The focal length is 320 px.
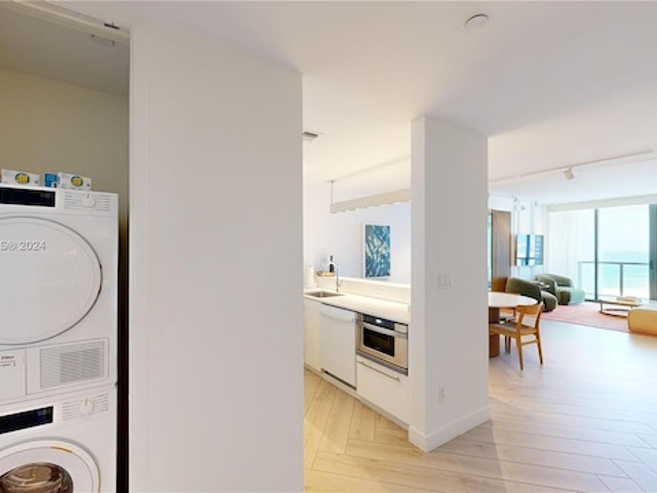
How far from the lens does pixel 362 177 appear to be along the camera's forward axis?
14.3 ft

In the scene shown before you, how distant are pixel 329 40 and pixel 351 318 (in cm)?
234

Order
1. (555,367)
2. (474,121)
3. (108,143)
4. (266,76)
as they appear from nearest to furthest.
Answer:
(266,76)
(108,143)
(474,121)
(555,367)

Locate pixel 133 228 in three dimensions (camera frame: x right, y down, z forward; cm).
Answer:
(-84, -8, 132)

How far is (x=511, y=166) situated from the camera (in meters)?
4.07

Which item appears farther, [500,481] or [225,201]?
[500,481]

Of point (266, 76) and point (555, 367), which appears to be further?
point (555, 367)

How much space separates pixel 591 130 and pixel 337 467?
331 cm

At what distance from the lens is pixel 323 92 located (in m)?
2.02

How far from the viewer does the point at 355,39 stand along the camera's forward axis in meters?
1.51

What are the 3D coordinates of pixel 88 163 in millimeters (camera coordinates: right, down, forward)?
(-1555, -533, 1960)

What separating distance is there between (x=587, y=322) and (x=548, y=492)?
558 cm

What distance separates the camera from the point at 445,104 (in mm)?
2239

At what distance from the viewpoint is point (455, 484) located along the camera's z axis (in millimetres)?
2062

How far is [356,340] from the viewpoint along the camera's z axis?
3111 millimetres

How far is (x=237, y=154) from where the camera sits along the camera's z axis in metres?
1.55

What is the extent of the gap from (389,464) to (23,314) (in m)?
2.27

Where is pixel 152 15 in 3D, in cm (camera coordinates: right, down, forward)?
(-76, -99, 132)

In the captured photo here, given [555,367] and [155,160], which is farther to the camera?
[555,367]

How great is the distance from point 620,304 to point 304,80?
9237 mm

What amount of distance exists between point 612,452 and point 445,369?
49.0 inches

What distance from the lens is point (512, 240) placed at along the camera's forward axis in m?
7.61

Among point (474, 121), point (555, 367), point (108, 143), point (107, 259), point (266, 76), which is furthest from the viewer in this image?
point (555, 367)
